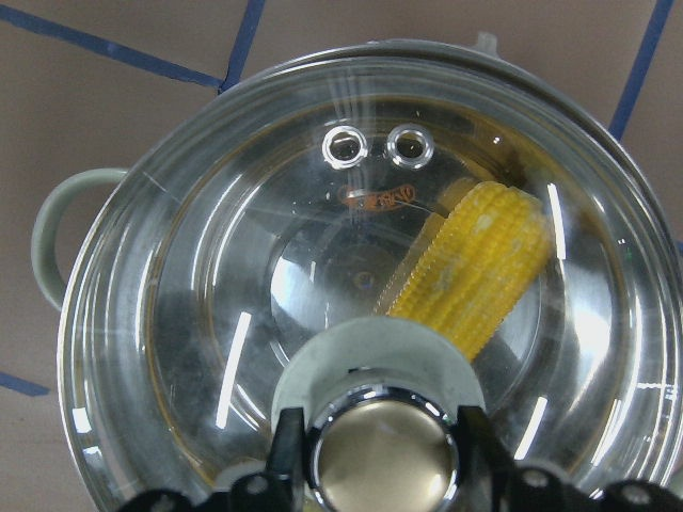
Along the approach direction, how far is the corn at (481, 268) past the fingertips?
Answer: Roughly 8.1 centimeters ahead of the tips.
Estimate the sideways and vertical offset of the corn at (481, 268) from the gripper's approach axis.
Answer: Move 5.4 centimeters right and 4.6 centimeters up.
